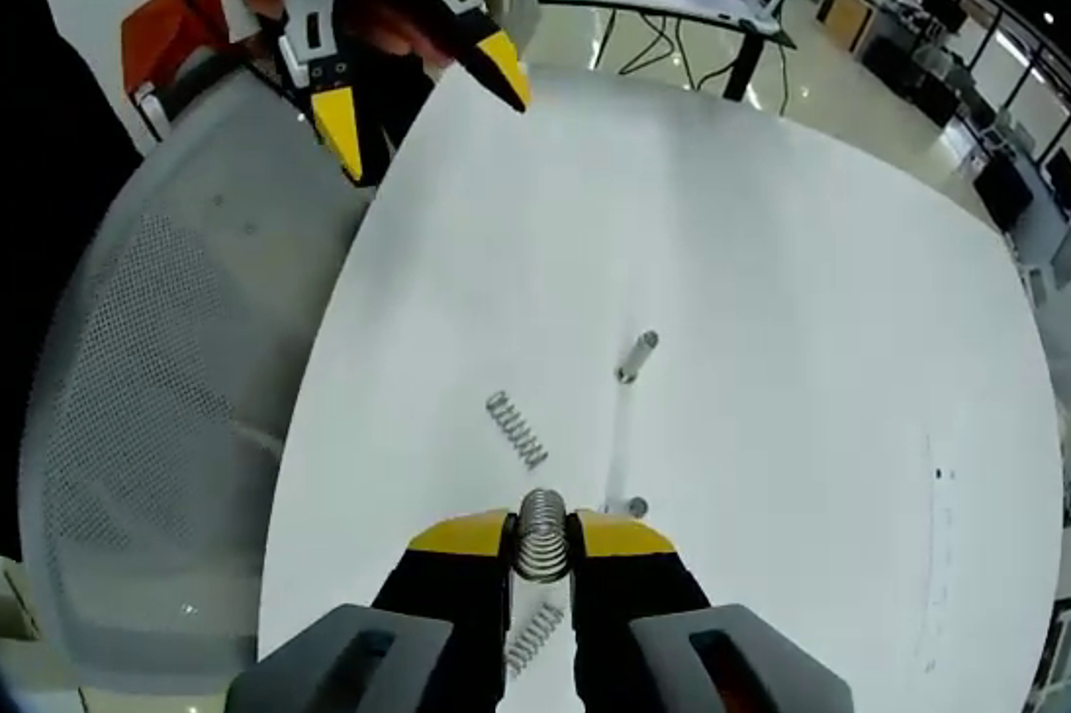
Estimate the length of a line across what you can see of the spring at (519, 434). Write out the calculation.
True size ≈ 5.2 cm
Edge pixels: (493, 396), (539, 462)
Apparent size = √((539 - 493)² + (462 - 396)²) = 80 px
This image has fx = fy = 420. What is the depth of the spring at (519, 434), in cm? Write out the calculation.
Depth = focal length · true size / apparent size = 420 · 5.2 / 80 = 27.3 cm
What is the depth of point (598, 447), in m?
0.259
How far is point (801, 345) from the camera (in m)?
0.299
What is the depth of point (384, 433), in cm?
25.6
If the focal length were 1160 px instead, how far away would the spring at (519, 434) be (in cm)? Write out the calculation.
Depth = focal length · true size / apparent size = 1160 · 5.2 / 80 = 75.4 cm
